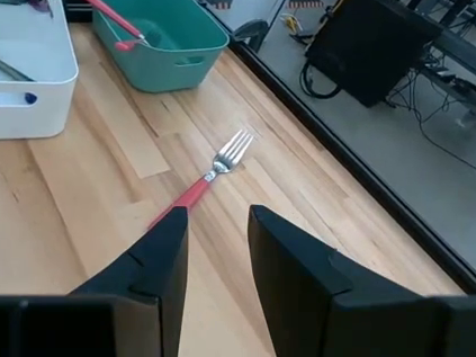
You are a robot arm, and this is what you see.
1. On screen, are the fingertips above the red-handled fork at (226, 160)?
No.
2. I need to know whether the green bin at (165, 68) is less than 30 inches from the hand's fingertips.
Yes
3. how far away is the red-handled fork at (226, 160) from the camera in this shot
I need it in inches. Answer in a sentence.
The red-handled fork at (226, 160) sits 17.8 inches from the camera.
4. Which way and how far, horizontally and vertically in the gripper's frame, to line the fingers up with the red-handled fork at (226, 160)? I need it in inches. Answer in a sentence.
To line the gripper up with the red-handled fork at (226, 160) in its own frame, it should move 1.5 inches right and 4.3 inches down.
